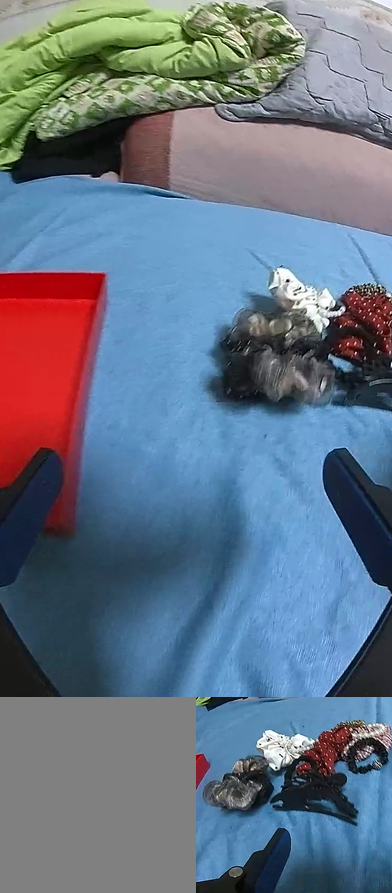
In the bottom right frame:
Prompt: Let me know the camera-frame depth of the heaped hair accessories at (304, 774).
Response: 26.8 cm

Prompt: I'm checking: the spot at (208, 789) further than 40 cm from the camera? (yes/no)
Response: no

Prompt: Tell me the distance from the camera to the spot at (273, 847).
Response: 10.2 cm

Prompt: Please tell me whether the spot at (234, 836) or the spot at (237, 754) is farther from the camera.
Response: the spot at (237, 754)

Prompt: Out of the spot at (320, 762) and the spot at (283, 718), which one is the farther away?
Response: the spot at (283, 718)

